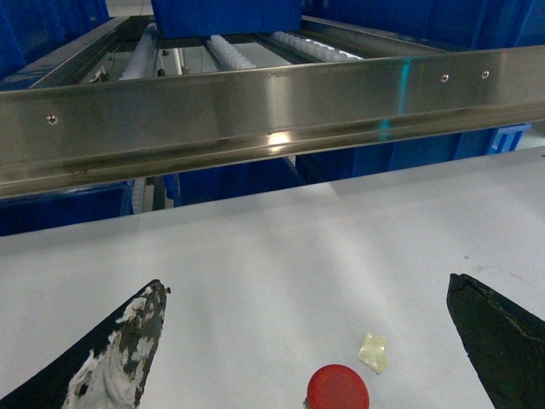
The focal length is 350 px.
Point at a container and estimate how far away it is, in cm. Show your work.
Pixel: (179, 17)
Opposite edges: (156, 19), (300, 19)
Size in the image = 300 − 156 = 144 px
Physical size ≈ 32.1 cm
Distance from the camera = focal length × physical size / size in the image = 350 × 32.1 / 144 = 78.0 cm
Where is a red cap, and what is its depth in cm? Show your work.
Pixel: (335, 387)
Opposite edges: (307, 386), (365, 386)
Size in the image = 365 − 307 = 58 px
Physical size ≈ 3.6 cm
Distance from the camera = focal length × physical size / size in the image = 350 × 3.6 / 58 = 21.7 cm
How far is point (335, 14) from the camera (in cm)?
79.5
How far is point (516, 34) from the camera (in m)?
0.412
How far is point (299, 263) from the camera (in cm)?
38.3
